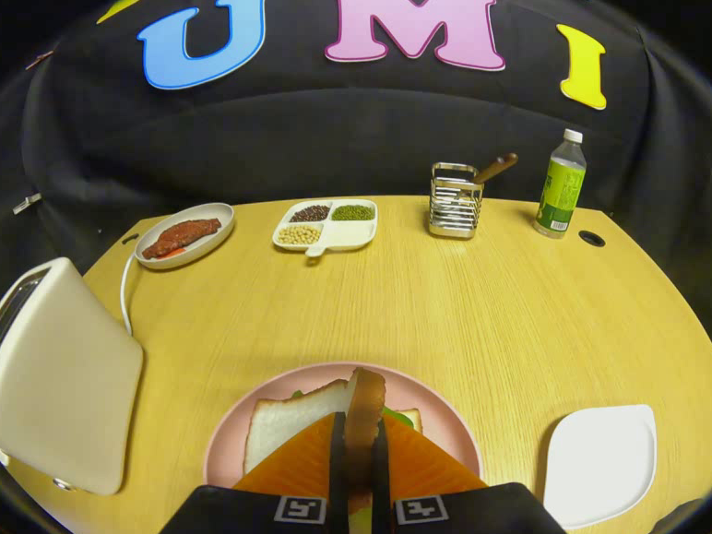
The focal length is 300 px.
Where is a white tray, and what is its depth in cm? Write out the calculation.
Position in the image: (345, 236)
Opposite edges: (273, 229), (377, 225)
Size in pixels = sqrt((377 - 273)^2 + (229 - 225)^2) = 104 px
Actual size ≈ 15.5 cm
Depth = focal length * actual size / size in pixels = 300 * 15.5 / 104 = 44.7 cm
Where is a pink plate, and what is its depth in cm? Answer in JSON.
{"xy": [407, 395], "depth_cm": 22.3}
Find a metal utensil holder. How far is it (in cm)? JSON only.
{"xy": [456, 195], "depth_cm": 39.0}
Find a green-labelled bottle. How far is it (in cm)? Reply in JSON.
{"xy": [566, 160], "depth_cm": 32.9}
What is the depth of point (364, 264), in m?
0.386
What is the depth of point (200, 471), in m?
0.181
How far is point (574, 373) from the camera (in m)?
0.241
